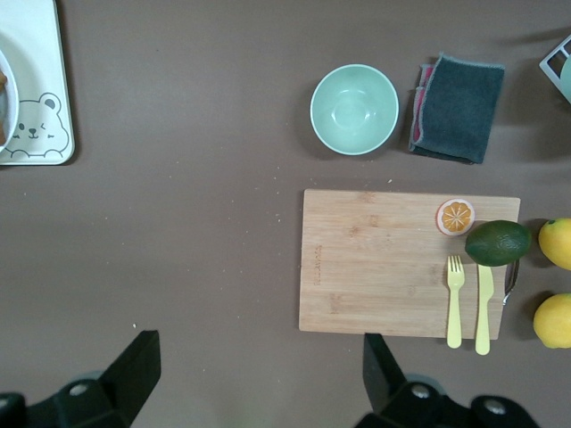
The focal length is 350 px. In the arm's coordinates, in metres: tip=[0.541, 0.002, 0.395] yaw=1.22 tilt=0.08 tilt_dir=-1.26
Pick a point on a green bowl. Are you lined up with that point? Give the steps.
Green bowl: pixel (353, 111)
Spot straight below the gripper: (294, 211)
Error right in the image ≈ 0.091 m
Error up in the image ≈ 0.151 m
Image right, in the arm's axes = (cos(yaw), sin(yaw)) = (cos(1.22), sin(1.22)) = (0.344, 0.939)
Image up, in the arm's axes = (-sin(yaw), cos(yaw)) = (-0.939, 0.344)
Move = error right × image right + error up × image up = 0.091 × (0.344, 0.939) + 0.151 × (-0.939, 0.344) = (-0.110, 0.137) m
Goal = tip + move = (0.541, 0.002) + (-0.110, 0.137) = (0.431, 0.139) m
Distance to move = √((-0.110)² + 0.137²) = 0.176 m
Lined up (within 0.02 m)? 0.176 ≥ 0.02, so no
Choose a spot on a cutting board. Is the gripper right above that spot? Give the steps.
Cutting board: pixel (376, 250)
Spot straight below the gripper: (294, 211)
Error right in the image ≈ 0.128 m
Error up in the image ≈ -0.060 m
Image right, in the arm's axes = (cos(yaw), sin(yaw)) = (cos(1.22), sin(1.22)) = (0.344, 0.939)
Image up, in the arm's axes = (-sin(yaw), cos(yaw)) = (-0.939, 0.344)
Move = error right × image right + error up × image up = 0.128 × (0.344, 0.939) + (-0.060) × (-0.939, 0.344) = (0.100, 0.100) m
Goal = tip + move = (0.541, 0.002) + (0.100, 0.100) = (0.641, 0.102) m
Distance to move = √(0.100² + 0.100²) = 0.141 m
Lined up (within 0.02 m)? 0.141 ≥ 0.02, so no
